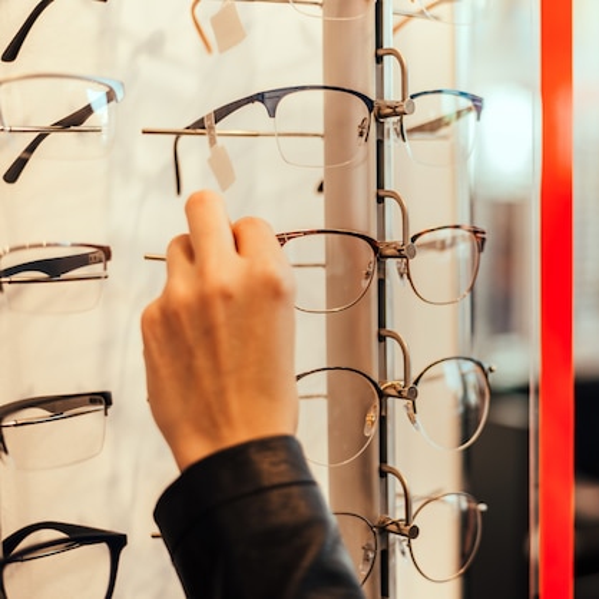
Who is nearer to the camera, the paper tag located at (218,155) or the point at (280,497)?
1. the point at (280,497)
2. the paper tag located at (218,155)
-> 1
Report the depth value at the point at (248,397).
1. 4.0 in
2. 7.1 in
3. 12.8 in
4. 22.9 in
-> 4
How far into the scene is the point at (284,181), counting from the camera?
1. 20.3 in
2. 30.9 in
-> 2
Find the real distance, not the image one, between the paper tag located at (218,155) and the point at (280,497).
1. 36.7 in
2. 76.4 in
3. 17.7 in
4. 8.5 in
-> 4
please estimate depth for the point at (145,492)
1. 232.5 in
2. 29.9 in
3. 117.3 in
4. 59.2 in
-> 2
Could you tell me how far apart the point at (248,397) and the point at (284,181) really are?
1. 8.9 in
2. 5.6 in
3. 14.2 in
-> 1
